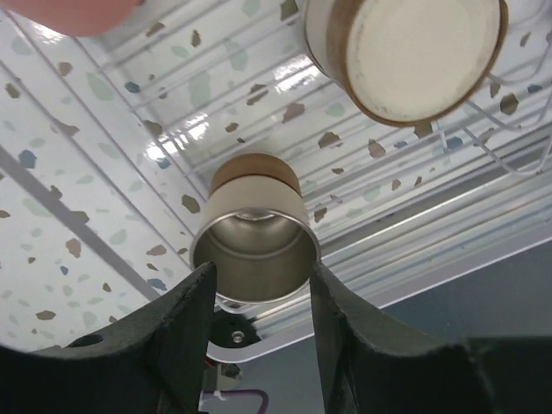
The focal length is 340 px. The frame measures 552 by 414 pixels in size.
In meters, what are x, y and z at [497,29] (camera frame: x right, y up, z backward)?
(0.090, 0.072, -0.136)

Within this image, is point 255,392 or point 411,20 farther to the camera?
point 255,392

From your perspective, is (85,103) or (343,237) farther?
(343,237)

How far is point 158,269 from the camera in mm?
331

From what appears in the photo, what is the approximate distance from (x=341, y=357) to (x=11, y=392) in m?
0.055

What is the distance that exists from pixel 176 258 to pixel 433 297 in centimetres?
28.7

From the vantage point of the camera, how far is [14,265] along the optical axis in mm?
314

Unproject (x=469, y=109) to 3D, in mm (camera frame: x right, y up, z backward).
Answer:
(155, 79, -269)

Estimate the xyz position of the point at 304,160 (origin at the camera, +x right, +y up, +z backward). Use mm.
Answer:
(24, 38, -282)

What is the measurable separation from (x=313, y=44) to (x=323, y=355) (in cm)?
16.4

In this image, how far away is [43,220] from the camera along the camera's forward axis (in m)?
0.291

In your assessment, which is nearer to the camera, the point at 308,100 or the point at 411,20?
the point at 411,20

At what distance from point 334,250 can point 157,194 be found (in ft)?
0.566

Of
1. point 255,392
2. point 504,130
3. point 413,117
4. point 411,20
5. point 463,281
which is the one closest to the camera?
point 411,20

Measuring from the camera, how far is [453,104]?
15.3 cm

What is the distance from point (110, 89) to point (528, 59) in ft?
1.009

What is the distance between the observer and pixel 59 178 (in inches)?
10.68

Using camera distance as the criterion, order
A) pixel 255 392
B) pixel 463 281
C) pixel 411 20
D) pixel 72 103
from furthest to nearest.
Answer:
pixel 255 392
pixel 463 281
pixel 72 103
pixel 411 20

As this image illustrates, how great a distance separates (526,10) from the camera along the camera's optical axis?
9.18 inches

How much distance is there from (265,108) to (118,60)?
104 millimetres

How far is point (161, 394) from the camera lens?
0.073 metres

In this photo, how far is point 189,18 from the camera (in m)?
0.219

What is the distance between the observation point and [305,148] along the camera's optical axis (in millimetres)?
276
